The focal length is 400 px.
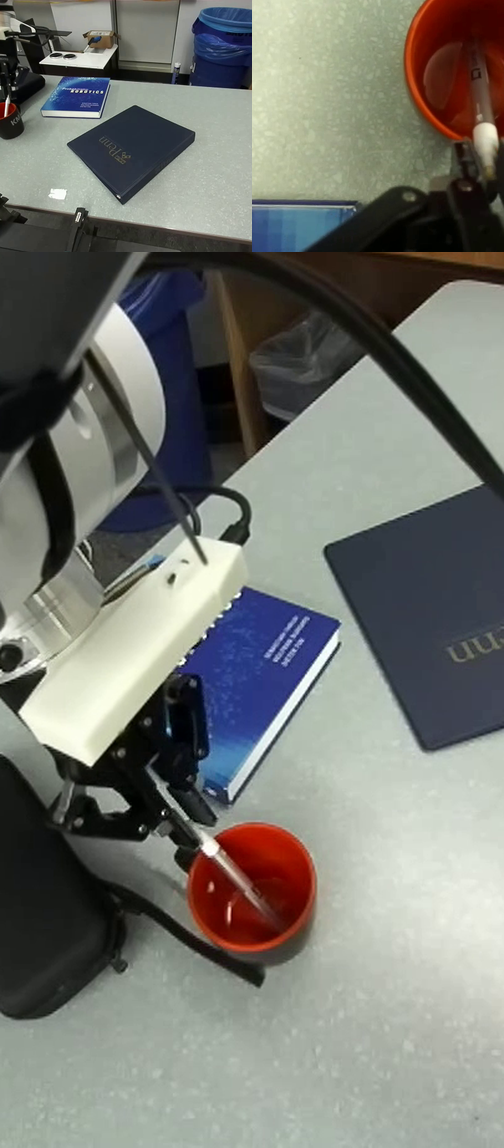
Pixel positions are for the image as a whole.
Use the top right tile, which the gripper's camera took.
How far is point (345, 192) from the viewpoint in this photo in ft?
0.89

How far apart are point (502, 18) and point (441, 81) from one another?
6.1cm

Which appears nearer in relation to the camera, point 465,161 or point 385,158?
point 465,161

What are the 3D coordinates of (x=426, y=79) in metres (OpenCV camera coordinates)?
(0.033, -0.031, 0.262)

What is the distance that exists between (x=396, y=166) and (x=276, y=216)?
82 mm

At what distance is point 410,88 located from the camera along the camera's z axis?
0.601 feet

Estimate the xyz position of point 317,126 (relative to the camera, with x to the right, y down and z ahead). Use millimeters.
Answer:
(-41, 0, 274)

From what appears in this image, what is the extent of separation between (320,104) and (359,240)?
0.595ft

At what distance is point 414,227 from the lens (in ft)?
0.37

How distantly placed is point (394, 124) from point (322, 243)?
17.4 cm

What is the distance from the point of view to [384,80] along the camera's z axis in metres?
0.27

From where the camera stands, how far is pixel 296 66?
27.6 cm

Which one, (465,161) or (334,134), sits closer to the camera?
(465,161)

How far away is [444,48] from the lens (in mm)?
261

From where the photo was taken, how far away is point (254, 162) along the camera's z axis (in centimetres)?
27.4

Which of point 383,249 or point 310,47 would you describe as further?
point 310,47

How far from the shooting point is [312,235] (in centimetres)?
23.4
